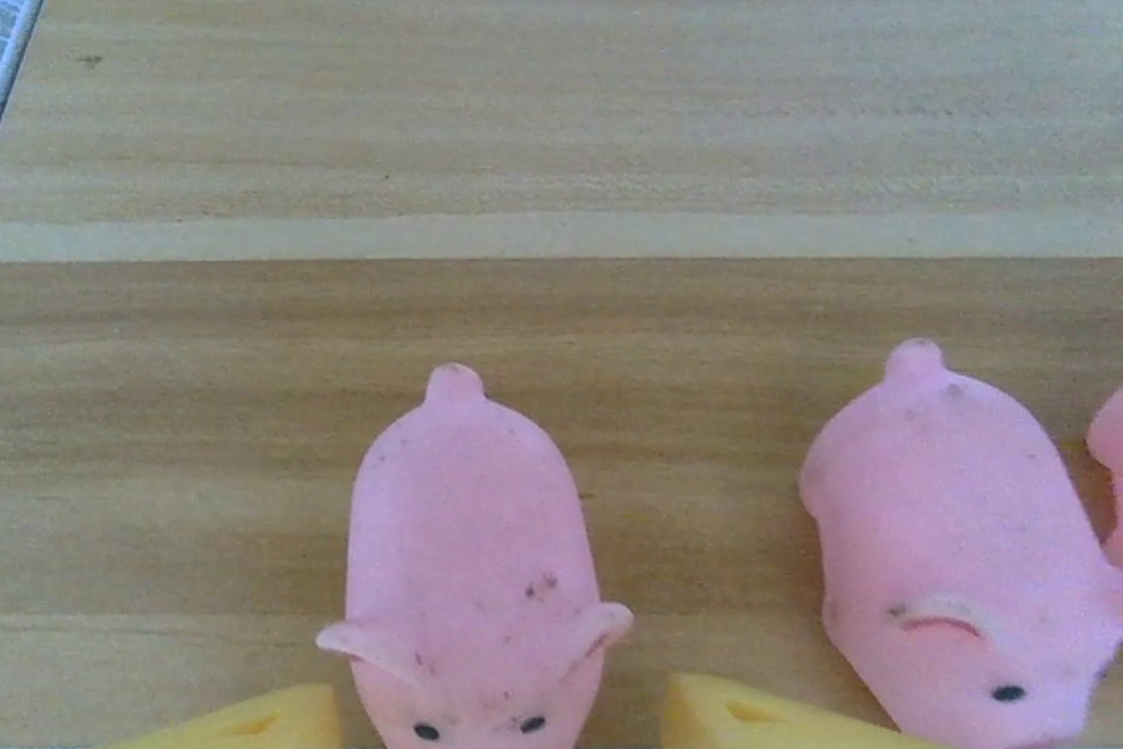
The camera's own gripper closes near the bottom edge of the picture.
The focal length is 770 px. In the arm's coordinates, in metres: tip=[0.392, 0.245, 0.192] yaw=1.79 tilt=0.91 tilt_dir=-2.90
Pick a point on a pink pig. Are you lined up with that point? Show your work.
Pink pig: at (473, 544)
Going straight down, the gripper lands at: (501, 715)
Offset right in the picture ≈ -0.003 m
Offset up in the picture ≈ 0.016 m
Picture right, in the arm's axes = (cos(yaw), sin(yaw)) = (cos(1.79), sin(1.79)) = (-0.217, 0.976)
Picture up, in the arm's axes = (-sin(yaw), cos(yaw)) = (-0.976, -0.217)
Move = offset right * picture right + offset up * picture up = -0.003 * (-0.217, 0.976) + 0.016 * (-0.976, -0.217) = (-0.015, -0.006) m
Goal = tip + move = (0.392, 0.245) + (-0.015, -0.006) = (0.377, 0.239) m
Length of the move = sqrt((-0.015)^2 + (-0.006)^2) = 0.016 m
Lined up (within 0.02 m)? 0.016 < 0.02, so yes
